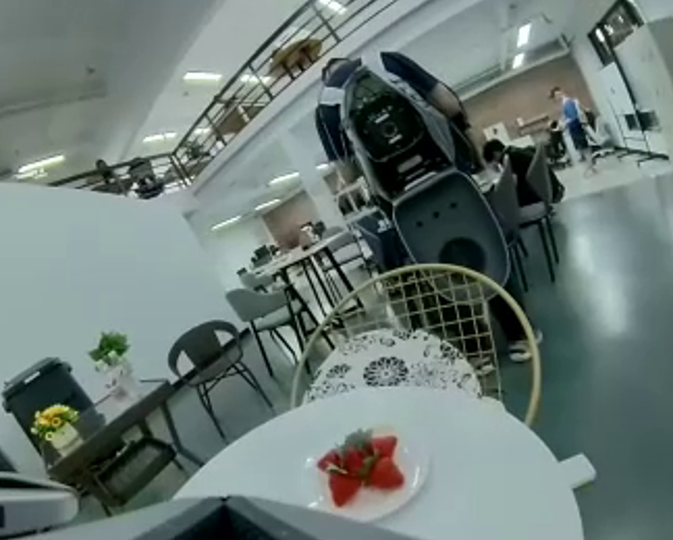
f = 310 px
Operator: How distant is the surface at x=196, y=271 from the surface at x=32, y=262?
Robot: about 1.93 meters
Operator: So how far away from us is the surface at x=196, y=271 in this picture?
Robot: about 3.71 meters
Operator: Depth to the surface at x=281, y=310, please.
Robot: about 2.35 meters
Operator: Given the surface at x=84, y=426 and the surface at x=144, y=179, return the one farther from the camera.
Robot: the surface at x=144, y=179
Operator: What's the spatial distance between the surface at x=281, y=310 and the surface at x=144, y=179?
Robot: about 4.84 meters
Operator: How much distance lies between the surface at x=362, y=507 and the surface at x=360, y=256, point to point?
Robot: about 3.61 meters
